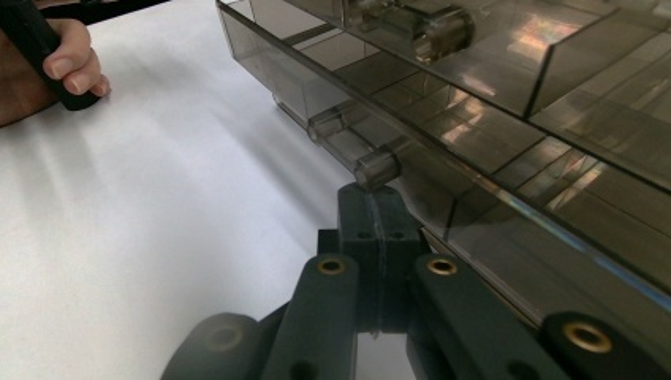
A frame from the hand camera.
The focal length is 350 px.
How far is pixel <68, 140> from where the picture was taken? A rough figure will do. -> 22 cm.
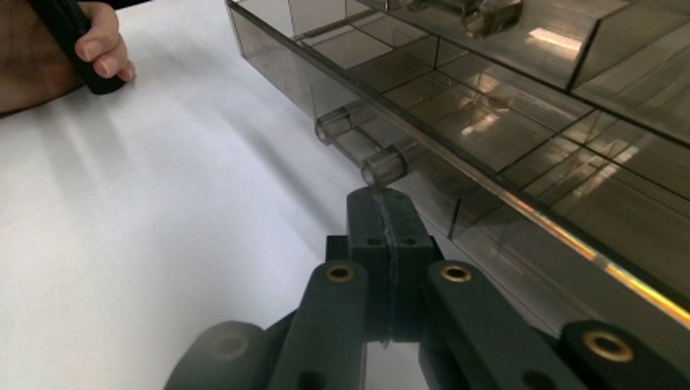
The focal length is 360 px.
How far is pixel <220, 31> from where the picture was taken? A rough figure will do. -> 31 cm.
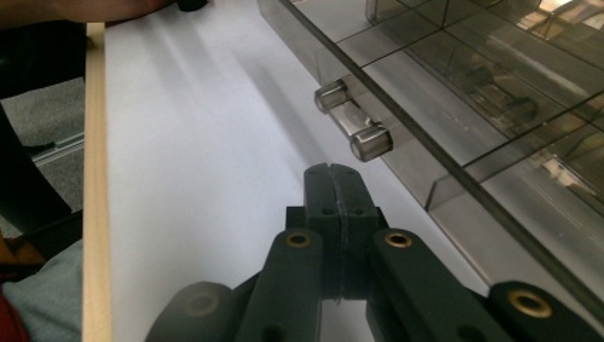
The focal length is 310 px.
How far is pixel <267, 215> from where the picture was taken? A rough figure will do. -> 14 cm.
